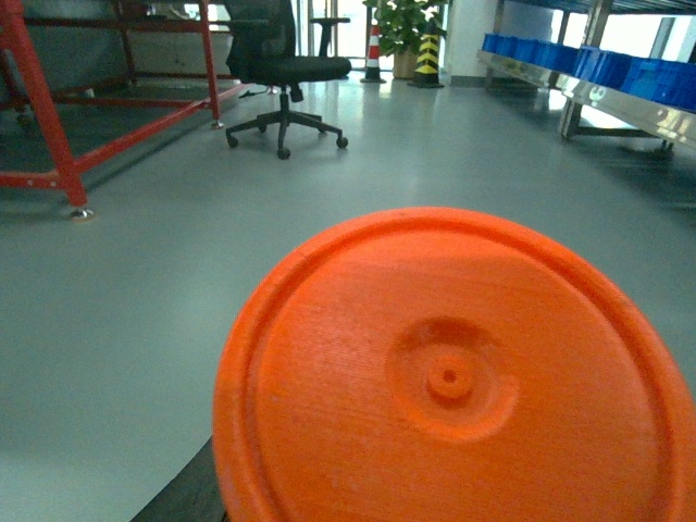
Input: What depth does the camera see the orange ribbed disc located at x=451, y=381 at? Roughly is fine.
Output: About 3 inches.
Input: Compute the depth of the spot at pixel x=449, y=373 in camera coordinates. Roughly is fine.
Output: About 3 inches from the camera.
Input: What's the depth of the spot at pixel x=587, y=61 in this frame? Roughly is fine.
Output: Close to 86 inches.
